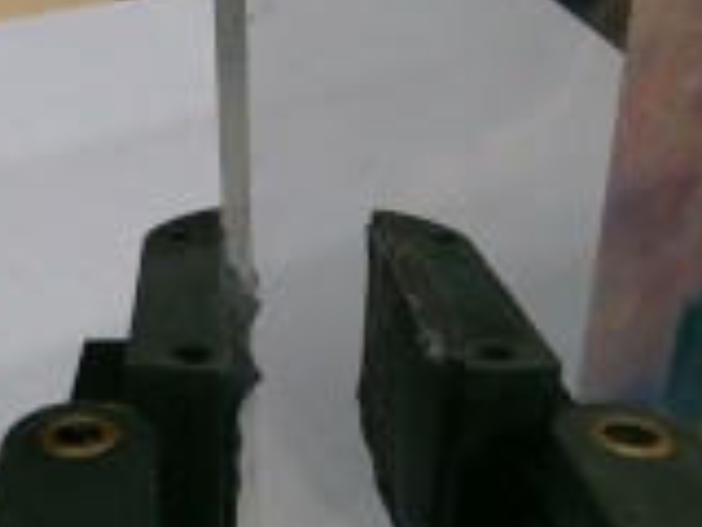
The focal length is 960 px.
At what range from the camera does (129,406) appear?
0.076 meters

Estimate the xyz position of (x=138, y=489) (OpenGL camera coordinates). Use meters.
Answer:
(-0.015, -0.016, -0.066)

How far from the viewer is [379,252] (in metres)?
0.102

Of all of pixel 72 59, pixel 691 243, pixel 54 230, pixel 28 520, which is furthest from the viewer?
pixel 72 59

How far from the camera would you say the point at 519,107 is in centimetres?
12.4

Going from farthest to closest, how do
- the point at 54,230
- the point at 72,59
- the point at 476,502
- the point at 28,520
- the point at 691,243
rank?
the point at 72,59, the point at 54,230, the point at 691,243, the point at 476,502, the point at 28,520

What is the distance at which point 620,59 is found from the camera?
0.142 metres

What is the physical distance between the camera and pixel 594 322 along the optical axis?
16.3 cm

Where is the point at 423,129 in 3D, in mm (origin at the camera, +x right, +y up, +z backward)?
(8, 15, -108)

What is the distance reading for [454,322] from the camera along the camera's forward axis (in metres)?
0.088

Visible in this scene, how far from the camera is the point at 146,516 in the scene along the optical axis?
6.4cm

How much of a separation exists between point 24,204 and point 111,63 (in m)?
0.106

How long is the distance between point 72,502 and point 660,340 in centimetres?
13.9

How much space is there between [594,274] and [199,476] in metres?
0.093

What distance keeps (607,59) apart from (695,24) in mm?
28

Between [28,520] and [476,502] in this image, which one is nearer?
[28,520]

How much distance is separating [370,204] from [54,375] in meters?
0.231

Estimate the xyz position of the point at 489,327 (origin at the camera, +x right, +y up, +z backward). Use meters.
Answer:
(0.012, -0.006, -0.088)

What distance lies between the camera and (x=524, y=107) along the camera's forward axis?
0.408ft

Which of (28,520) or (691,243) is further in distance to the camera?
(691,243)

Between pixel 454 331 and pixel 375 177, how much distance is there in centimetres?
2.3

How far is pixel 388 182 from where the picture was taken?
106mm
